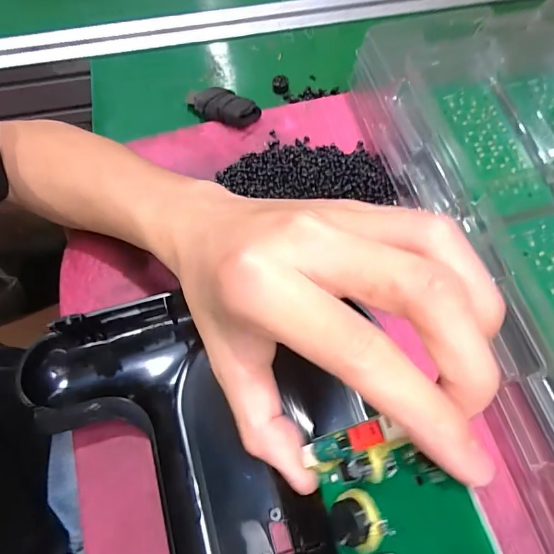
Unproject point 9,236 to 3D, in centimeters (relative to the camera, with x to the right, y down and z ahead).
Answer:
(-63.3, -9.8, 95.4)

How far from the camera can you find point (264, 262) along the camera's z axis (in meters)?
0.13

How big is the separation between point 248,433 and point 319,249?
0.08 meters

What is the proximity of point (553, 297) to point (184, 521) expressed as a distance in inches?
9.83

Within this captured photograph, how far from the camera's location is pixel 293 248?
13.5 centimetres

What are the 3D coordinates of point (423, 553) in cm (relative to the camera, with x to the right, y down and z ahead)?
(4.3, 8.1, 13.2)

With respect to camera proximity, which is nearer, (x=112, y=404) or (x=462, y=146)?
(x=112, y=404)

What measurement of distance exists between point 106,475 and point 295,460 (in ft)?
0.48

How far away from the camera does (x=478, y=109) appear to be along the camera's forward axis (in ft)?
1.01

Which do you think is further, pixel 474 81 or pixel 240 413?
pixel 474 81

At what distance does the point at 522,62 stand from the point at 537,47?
0.02 meters

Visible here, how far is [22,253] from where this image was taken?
96.8cm

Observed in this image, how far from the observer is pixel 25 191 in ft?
0.92

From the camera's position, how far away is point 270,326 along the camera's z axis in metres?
0.13

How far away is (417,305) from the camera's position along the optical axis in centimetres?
11.6

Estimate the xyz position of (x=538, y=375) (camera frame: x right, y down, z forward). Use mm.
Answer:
(136, 51, 230)

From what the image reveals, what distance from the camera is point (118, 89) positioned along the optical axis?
0.40 m

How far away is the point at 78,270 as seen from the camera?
0.970 feet

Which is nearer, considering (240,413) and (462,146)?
(240,413)

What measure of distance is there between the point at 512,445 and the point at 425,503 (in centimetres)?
16.2

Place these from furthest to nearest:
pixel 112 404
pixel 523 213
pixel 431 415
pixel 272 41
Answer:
pixel 272 41 → pixel 523 213 → pixel 112 404 → pixel 431 415

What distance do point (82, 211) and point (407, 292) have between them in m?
0.21

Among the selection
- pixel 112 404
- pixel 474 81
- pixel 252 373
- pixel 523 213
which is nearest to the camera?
pixel 252 373
